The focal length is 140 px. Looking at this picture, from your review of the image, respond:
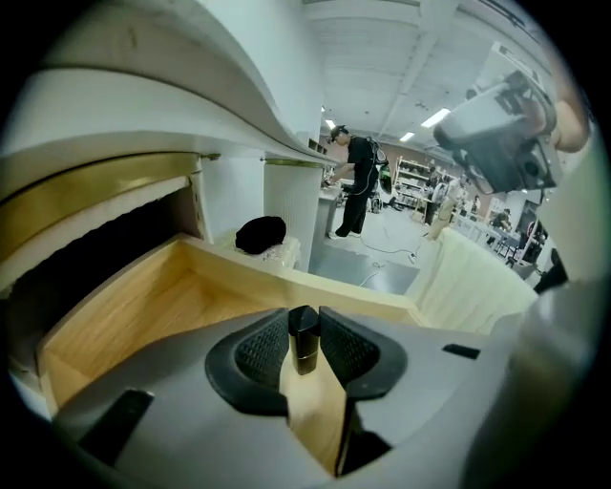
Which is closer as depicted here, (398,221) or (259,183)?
(259,183)

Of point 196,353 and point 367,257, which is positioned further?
point 367,257

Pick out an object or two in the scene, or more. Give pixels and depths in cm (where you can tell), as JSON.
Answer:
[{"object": "open drawer", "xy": [143, 314]}, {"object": "dark makeup tube", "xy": [304, 345], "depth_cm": 9.6}]

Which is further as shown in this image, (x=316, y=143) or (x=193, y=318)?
(x=316, y=143)

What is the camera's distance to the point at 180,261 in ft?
0.508

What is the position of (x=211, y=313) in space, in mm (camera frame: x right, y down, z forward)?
(-128, 100, 167)

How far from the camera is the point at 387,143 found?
4.123 metres

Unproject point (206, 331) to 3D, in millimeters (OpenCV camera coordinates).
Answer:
(-53, 49, 62)

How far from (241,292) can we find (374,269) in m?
1.356

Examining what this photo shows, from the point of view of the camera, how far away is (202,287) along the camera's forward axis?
17.6 cm

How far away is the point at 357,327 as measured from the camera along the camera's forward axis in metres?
0.070

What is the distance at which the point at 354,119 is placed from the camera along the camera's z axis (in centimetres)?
381.0

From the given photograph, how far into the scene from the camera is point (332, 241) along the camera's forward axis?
2060mm

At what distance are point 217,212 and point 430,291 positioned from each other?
79.5 centimetres

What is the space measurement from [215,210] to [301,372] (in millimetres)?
737

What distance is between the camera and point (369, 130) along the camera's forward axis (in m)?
4.121

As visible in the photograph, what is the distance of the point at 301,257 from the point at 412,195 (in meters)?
5.380

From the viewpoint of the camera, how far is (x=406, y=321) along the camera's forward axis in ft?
0.349
